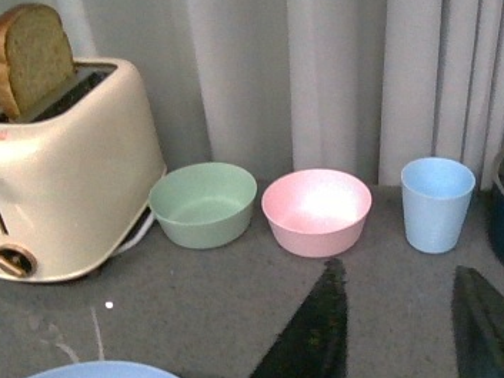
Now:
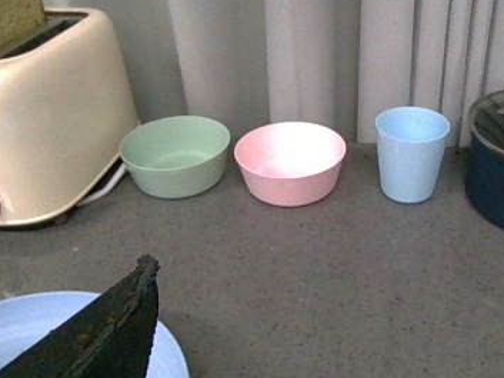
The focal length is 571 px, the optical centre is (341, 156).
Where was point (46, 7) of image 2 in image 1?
[75, 58]
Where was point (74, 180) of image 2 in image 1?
[106, 235]
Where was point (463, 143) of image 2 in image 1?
[485, 186]
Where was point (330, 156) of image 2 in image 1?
[356, 208]
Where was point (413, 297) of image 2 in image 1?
[442, 357]
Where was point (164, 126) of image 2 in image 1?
[191, 174]
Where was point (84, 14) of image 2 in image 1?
[113, 66]
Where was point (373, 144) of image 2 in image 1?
[397, 191]
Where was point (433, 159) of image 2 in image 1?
[457, 212]
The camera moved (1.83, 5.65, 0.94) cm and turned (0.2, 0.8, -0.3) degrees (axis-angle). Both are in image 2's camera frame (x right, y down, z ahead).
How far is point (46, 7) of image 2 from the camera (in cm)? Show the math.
Same point in image 1: (75, 58)
Lens distortion: small
Without the rotation = (75, 58) rotated by (-0.2, -0.8, 0.3) degrees = (66, 58)
Disparity in y = 58 - 7 = 51 px
Pixels from centre = 58 - 156 = -98 px
Depth = (focal length × move down - pixels from centre × move ahead) / disparity = (571 × 5.65 - (-98) × 0.94) / 51 = (3226.15 - (-92.12)) / 51 = 3318.27 / 51 = 65.1 cm
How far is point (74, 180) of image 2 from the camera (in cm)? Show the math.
Same point in image 1: (106, 235)
Lens distortion: small
Without the rotation = (106, 235) rotated by (-0.2, -0.8, 0.3) degrees = (96, 236)
Disparity in y = 236 - 180 = 56 px
Pixels from centre = 236 - 156 = 80 px
Depth = (focal length × move down - pixels from centre × move ahead) / disparity = (571 × 5.65 - 80 × 0.94) / 56 = (3226.15 - 75.2) / 56 = 3150.95 / 56 = 56.3 cm
